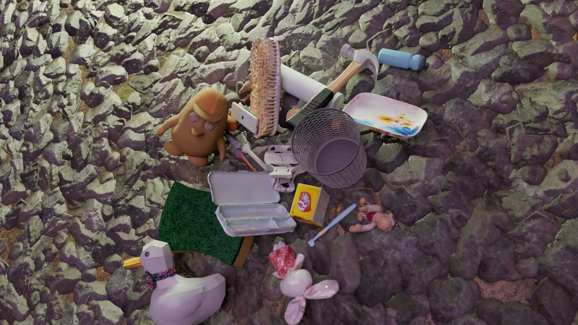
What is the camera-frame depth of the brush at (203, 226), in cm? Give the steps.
Opposite edges: (161, 212), (252, 241)
True size across the line of sight ≈ 25.6 cm
Size in pixels = √((252 − 161)² + (241 − 212)²) = 96 px
Focal length ≈ 410 px
Distance from the camera = focal length × true size ÷ size in pixels = 410 × 25.6 ÷ 96 = 109.3 cm
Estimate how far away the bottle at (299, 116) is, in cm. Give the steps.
Opposite edges: (279, 114), (325, 107)
True size across the line of sight ≈ 12.4 cm
Size in pixels = √((325 − 279)² + (114 − 107)²) = 47 px
Distance from the camera = focal length × true size ÷ size in pixels = 410 × 12.4 ÷ 47 = 108.2 cm
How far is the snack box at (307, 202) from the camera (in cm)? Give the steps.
Opposite edges: (315, 186), (305, 222)
True size across the line of sight ≈ 9.4 cm
Size in pixels = √((315 − 305)² + (222 − 186)²) = 37 px
Distance from the camera = focal length × true size ÷ size in pixels = 410 × 9.4 ÷ 37 = 104.2 cm
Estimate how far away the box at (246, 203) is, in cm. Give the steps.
Opposite edges: (217, 218), (293, 218)
True size across the line of sight ≈ 19.0 cm
Size in pixels = 293 − 217 = 76 px
Distance from the camera = focal length × true size ÷ size in pixels = 410 × 19.0 ÷ 76 = 102.5 cm
